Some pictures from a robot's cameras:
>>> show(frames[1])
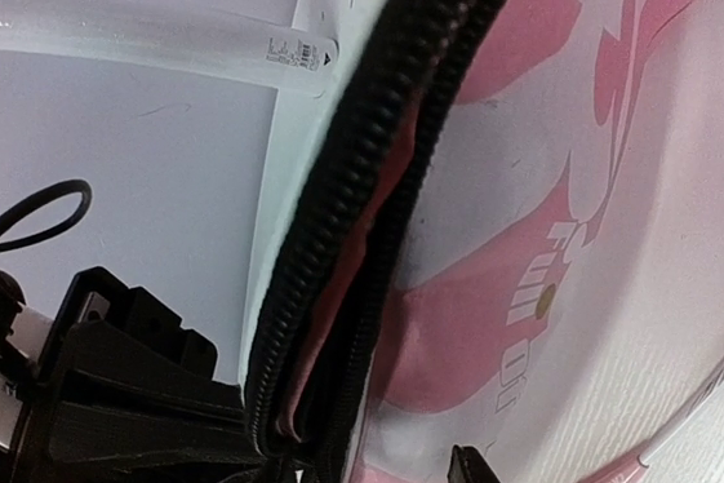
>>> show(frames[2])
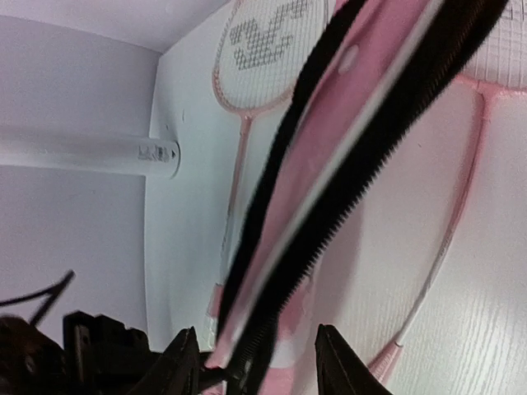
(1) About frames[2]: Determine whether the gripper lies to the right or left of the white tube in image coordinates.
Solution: right
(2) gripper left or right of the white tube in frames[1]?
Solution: right
